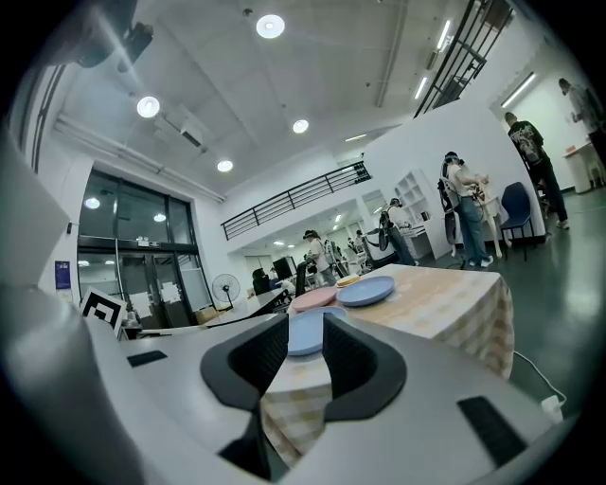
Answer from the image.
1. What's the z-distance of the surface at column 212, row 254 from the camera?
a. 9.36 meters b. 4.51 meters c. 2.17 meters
b. 4.51 meters
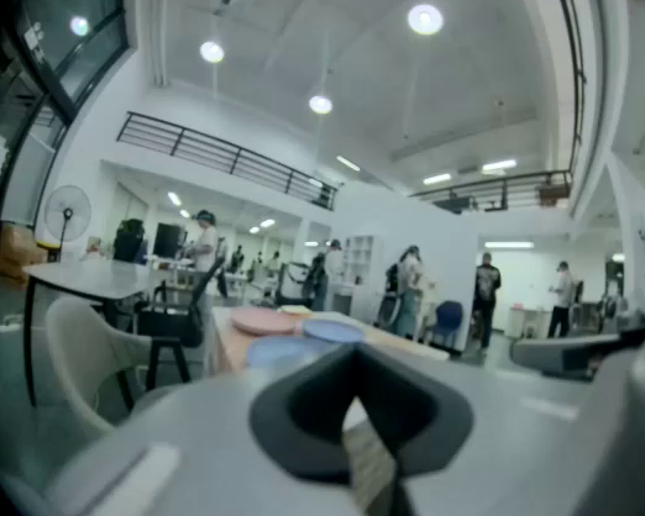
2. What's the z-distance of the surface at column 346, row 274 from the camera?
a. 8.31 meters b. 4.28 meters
b. 4.28 meters
